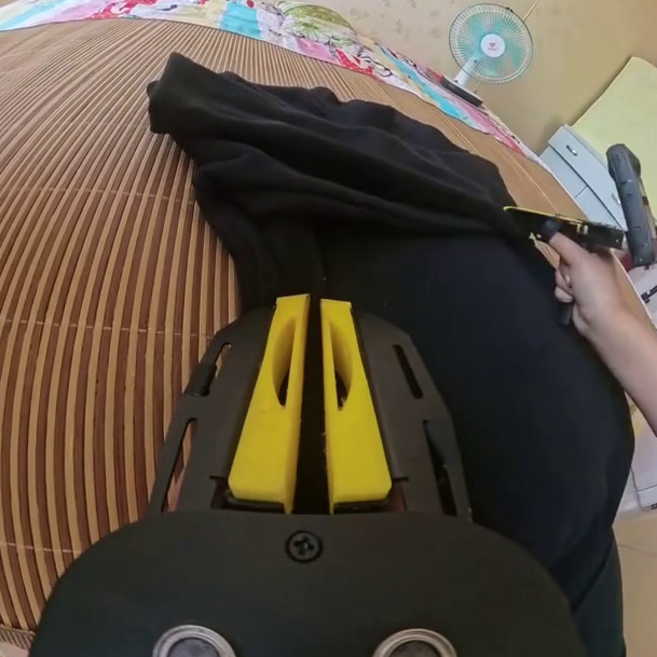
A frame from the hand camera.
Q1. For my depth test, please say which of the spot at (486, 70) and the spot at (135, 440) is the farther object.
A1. the spot at (486, 70)

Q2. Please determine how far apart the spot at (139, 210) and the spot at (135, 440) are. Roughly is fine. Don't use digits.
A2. fourteen centimetres

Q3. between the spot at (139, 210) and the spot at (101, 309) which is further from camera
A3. the spot at (139, 210)

